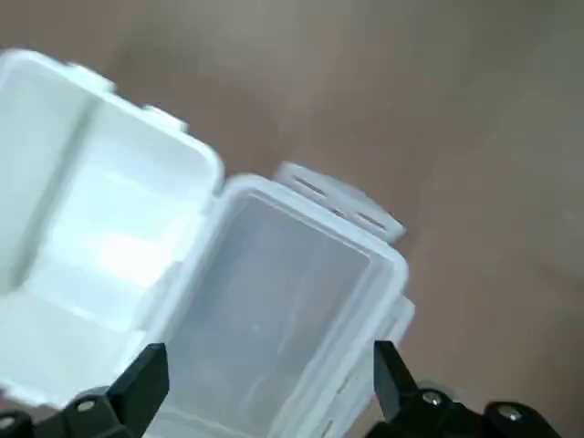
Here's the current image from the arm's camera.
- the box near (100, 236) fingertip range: 25 centimeters
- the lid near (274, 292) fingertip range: 21 centimeters
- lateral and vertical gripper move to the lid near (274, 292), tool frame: 1 centimeter left, 4 centimeters down
